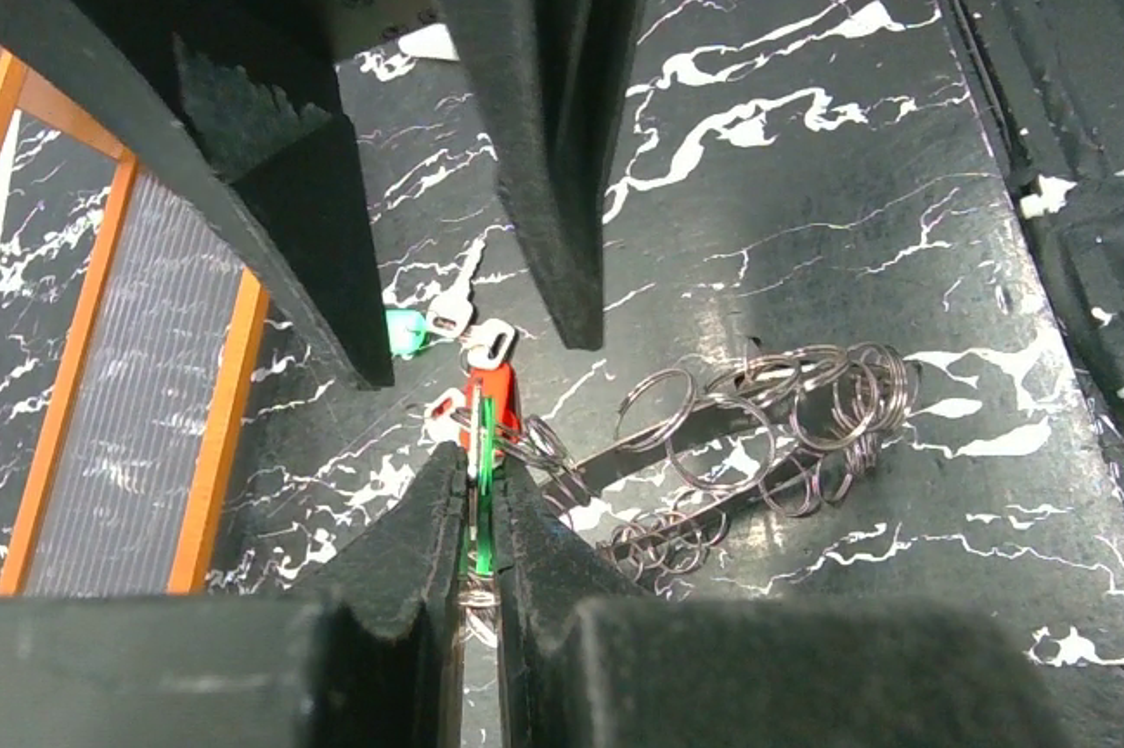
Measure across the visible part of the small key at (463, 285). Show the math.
True size: about 5.0 cm
Edges: (439, 334), (484, 244)
Size in the image = sqrt((484 - 439)^2 + (334 - 244)^2) = 101 px
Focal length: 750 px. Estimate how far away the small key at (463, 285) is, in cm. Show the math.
Distance = focal length * true size / size in the image = 750 * 5.0 / 101 = 37.1 cm
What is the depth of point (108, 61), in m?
0.116
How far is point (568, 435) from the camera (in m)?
0.323
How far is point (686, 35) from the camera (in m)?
0.346
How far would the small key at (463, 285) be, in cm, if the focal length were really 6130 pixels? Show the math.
Distance = focal length * true size / size in the image = 6130 * 5.0 / 101 = 303.5 cm
